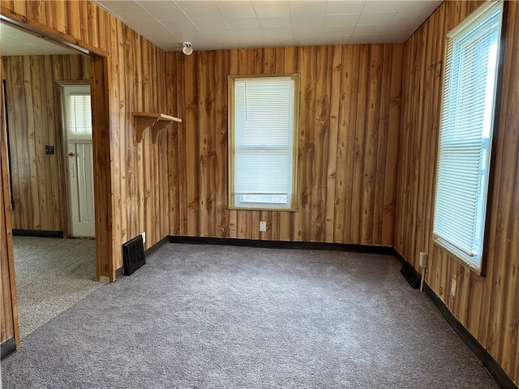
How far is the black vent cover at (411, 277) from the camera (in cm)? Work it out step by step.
Edge pixels: (402, 265), (420, 285)
Real size: about 25.5 cm
Size in the image = sqrt((420 - 402)^2 + (285 - 265)^2) = 27 px
Focal length: about 330 px
Depth = focal length * real size / size in the image = 330 * 25.5 / 27 = 311.7 cm
